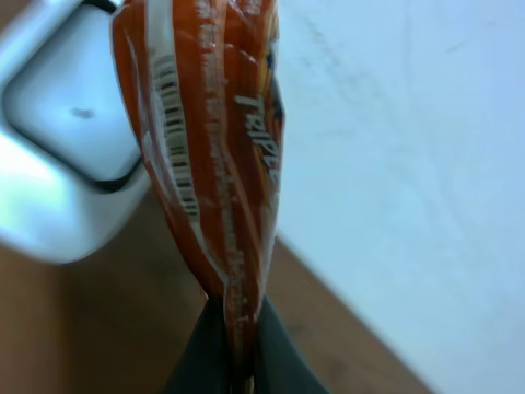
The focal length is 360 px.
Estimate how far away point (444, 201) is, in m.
0.265
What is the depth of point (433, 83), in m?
0.203
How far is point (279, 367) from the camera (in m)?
0.061
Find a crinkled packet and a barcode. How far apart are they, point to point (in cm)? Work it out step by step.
Crinkled packet: pixel (195, 45), depth ~ 6.7 cm
Barcode: pixel (165, 78), depth ~ 6.9 cm
Difference in the image plane ~ 0.8 cm
Depth difference = 6.9 - 6.7 = 0.2 cm
Distance = sqrt(difference in the image plane**2 + depth difference**2) = sqrt(0.8**2 + 0.2**2) = 0.8 cm
